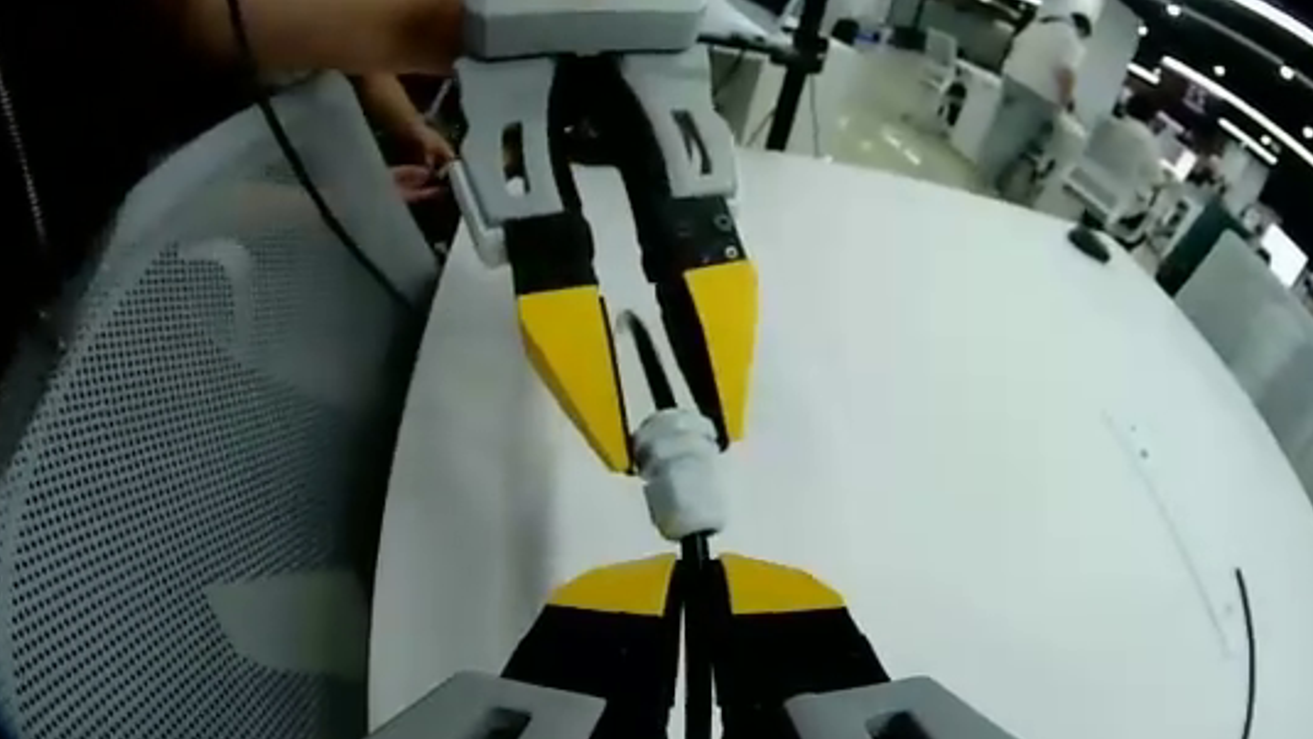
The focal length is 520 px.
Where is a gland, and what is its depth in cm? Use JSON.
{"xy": [678, 472], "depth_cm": 11.6}
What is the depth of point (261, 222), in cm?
19.4
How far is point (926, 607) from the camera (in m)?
0.22
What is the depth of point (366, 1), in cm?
18.4
